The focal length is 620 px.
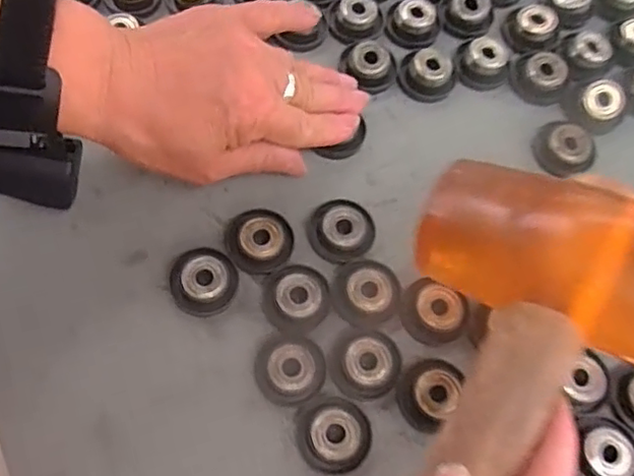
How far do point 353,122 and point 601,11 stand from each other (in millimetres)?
184

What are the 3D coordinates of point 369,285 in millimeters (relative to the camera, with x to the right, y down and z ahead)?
(25, 23, 299)

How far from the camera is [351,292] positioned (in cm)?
29.9

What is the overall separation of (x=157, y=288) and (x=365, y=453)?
120 mm

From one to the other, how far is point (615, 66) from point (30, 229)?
0.34m

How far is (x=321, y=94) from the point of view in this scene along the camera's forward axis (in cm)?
31.2

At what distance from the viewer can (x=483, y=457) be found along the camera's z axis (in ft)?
0.69

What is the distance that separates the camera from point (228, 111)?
0.26 metres

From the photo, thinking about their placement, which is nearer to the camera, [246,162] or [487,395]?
[487,395]

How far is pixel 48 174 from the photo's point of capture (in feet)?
0.90

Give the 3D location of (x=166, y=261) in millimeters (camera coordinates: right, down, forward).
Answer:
(-74, 12, 296)

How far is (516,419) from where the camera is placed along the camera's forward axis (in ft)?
0.70

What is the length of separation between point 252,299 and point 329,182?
0.251 feet

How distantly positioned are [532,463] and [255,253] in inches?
5.80

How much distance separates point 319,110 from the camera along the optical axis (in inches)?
12.25

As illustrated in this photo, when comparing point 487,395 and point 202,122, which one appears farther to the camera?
point 202,122

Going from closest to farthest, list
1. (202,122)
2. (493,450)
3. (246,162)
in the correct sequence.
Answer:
1. (493,450)
2. (202,122)
3. (246,162)

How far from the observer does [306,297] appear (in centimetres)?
29.2

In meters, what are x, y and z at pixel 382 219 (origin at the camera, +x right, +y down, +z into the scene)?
(0.033, -0.010, 0.323)

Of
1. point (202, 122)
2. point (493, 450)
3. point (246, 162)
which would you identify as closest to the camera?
point (493, 450)

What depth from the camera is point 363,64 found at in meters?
0.35

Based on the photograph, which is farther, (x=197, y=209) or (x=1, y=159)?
(x=197, y=209)

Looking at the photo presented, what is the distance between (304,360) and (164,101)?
129 mm
